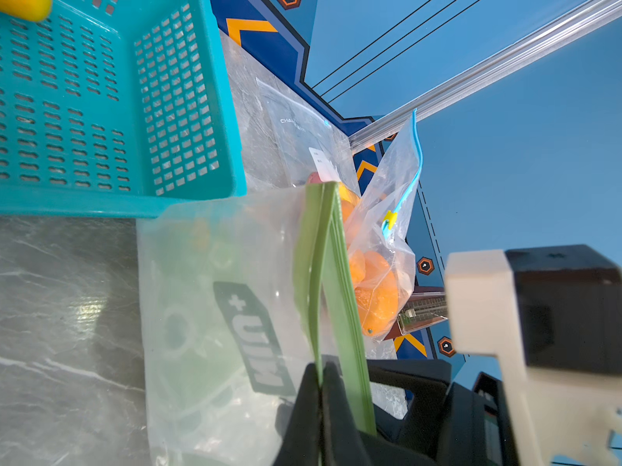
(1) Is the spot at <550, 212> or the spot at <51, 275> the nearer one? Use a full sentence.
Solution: In the comparison between the spot at <550, 212> and the spot at <51, 275>, the closer to the camera is the spot at <51, 275>.
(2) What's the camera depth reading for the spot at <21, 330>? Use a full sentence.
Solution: Looking through the camera, the spot at <21, 330> is about 185 millimetres away.
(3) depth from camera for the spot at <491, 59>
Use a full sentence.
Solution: By my estimate, the spot at <491, 59> is 622 millimetres from the camera.
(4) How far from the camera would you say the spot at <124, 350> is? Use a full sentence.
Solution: By my estimate, the spot at <124, 350> is 226 millimetres from the camera.
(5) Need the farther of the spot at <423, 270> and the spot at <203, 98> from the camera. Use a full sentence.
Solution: In terms of distance to the camera, between the spot at <423, 270> and the spot at <203, 98> the larger belongs to the spot at <423, 270>.
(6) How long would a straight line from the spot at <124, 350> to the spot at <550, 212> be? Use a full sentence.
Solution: A straight line from the spot at <124, 350> to the spot at <550, 212> would be 780 millimetres long.
